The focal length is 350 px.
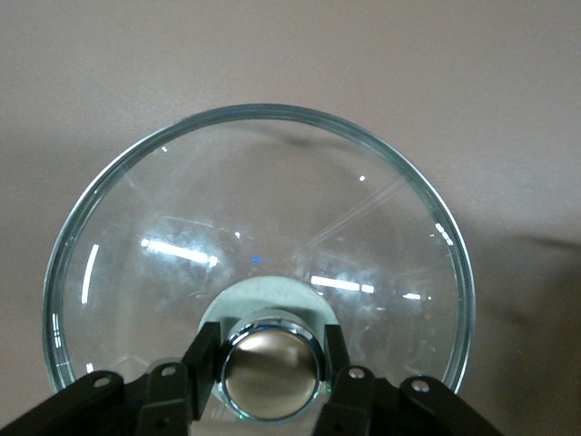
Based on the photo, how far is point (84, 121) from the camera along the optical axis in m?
0.27

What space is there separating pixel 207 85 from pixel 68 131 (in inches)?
4.44

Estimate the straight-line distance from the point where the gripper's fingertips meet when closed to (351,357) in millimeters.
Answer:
119

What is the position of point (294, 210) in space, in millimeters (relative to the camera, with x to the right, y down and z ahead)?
(1, -9, 266)

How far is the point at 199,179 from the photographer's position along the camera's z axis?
10.18 inches

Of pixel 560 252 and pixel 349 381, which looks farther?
pixel 560 252

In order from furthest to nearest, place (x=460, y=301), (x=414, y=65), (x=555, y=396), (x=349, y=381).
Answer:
(x=555, y=396)
(x=414, y=65)
(x=460, y=301)
(x=349, y=381)

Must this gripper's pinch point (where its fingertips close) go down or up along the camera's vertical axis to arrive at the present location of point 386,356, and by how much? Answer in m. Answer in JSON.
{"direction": "down", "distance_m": 0.038}

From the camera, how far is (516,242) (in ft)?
0.85

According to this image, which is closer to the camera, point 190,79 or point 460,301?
point 460,301

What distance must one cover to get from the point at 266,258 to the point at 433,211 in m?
0.13

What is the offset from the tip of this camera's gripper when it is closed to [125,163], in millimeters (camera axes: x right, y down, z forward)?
(-78, -93, 21)

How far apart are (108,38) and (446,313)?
1.038ft

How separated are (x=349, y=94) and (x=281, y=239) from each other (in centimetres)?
11.8

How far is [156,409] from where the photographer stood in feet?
0.30

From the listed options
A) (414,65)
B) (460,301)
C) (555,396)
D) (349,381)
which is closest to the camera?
(349,381)

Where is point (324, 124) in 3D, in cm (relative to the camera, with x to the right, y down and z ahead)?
(1.8, -5.5, 20.1)

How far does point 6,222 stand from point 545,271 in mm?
418

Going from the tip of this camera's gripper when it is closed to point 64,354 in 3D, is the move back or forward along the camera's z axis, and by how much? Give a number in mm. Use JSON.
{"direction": "forward", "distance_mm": 24}

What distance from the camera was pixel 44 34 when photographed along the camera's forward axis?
10.20 inches

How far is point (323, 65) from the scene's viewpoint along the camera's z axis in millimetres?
253

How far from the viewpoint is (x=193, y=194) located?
0.850ft

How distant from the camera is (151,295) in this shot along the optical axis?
26.0 cm

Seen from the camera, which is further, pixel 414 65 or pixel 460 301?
pixel 414 65

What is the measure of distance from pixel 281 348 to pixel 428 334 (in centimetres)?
15.6

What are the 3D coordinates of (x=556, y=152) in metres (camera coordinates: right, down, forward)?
(0.190, -0.050, 0.252)

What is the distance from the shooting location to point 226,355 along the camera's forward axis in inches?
5.40
